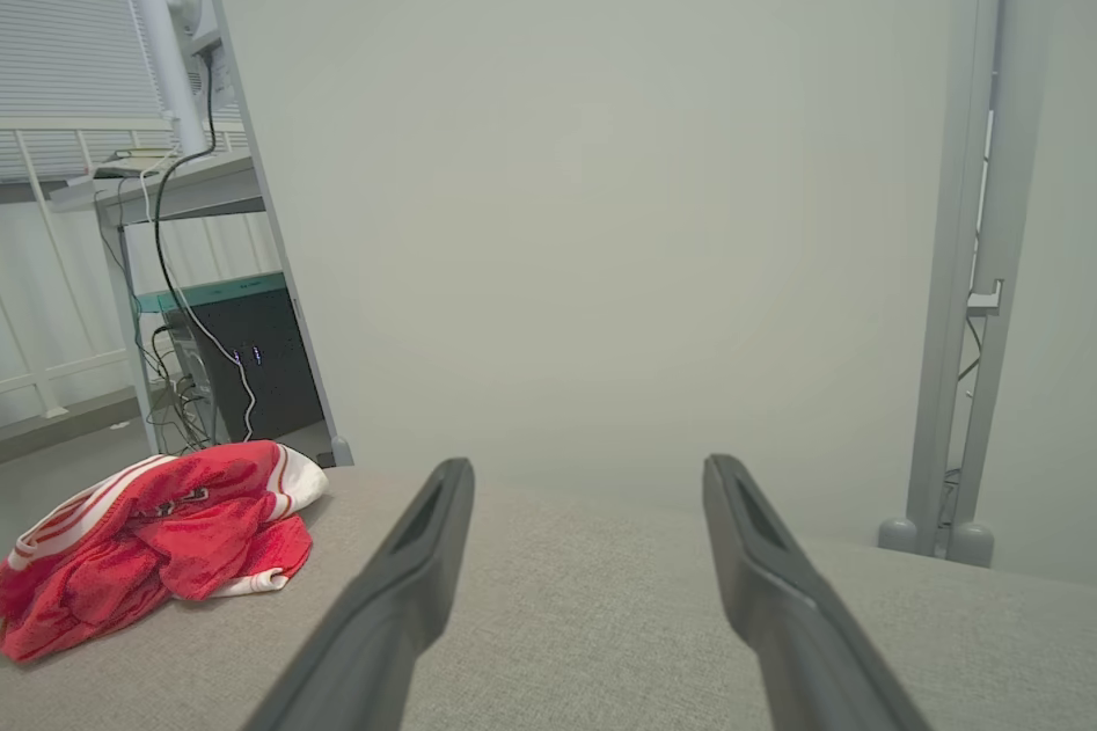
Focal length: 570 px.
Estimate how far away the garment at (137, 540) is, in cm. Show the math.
Actual size ~ 9.6 cm
Endpoints: (117, 472), (157, 607)
Apparent size = sqrt((157 - 117)**2 + (607 - 472)**2) = 141 px
Distance = focal length * actual size / apparent size = 570 * 9.6 / 141 = 38.8 cm
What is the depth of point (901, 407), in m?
0.581
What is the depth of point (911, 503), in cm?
60.7
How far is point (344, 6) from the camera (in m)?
0.750
